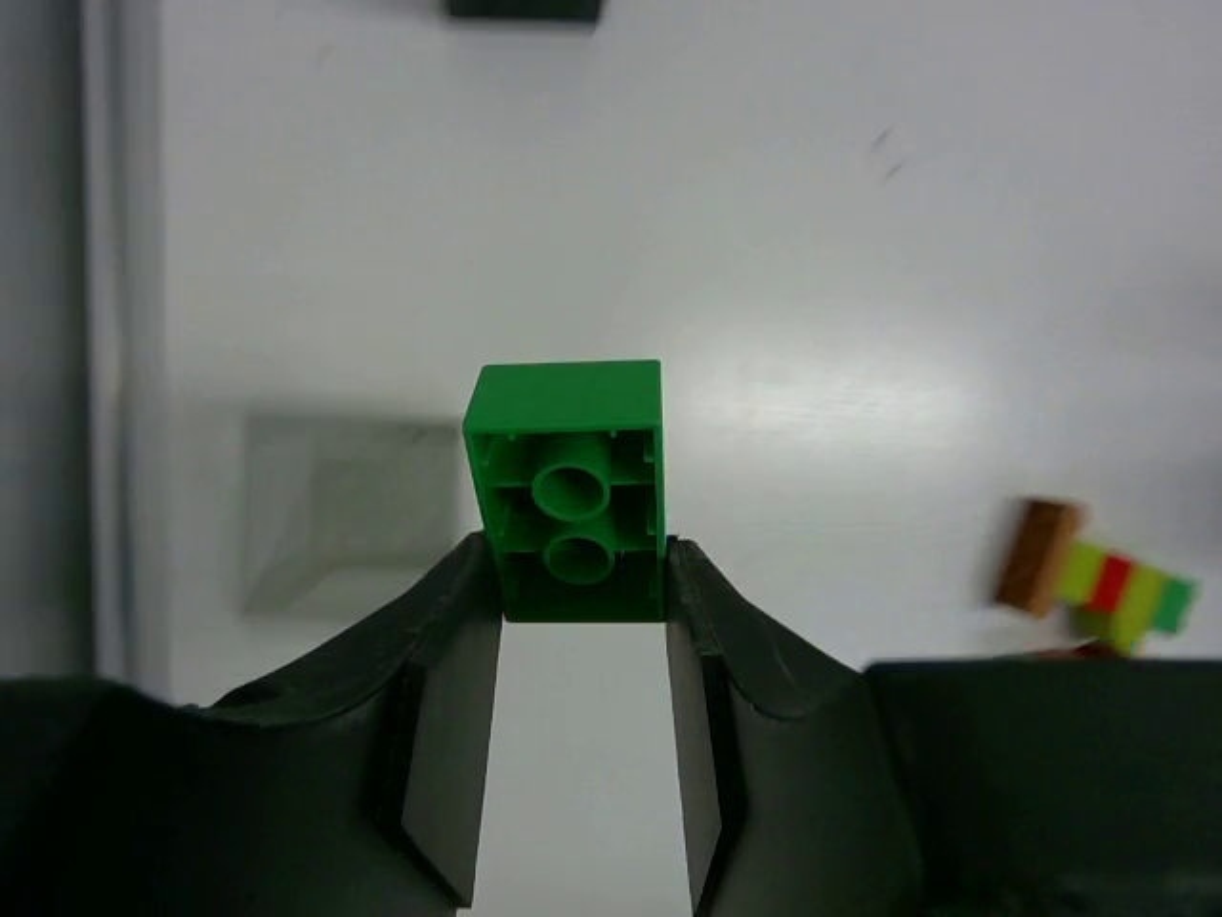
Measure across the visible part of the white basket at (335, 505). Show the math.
Actual size ~ 10.3 cm
Edges: (243, 512), (460, 521)
Apparent size = sqrt((460 - 243)**2 + (521 - 512)**2) = 217 px
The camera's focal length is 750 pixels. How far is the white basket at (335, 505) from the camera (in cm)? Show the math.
Distance from the camera = focal length * actual size / apparent size = 750 * 10.3 / 217 = 35.6 cm
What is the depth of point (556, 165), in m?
0.364
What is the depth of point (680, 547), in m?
0.136
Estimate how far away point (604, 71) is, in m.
0.364
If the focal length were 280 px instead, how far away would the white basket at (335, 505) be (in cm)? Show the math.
Distance from the camera = focal length * actual size / apparent size = 280 * 10.3 / 217 = 13.3 cm
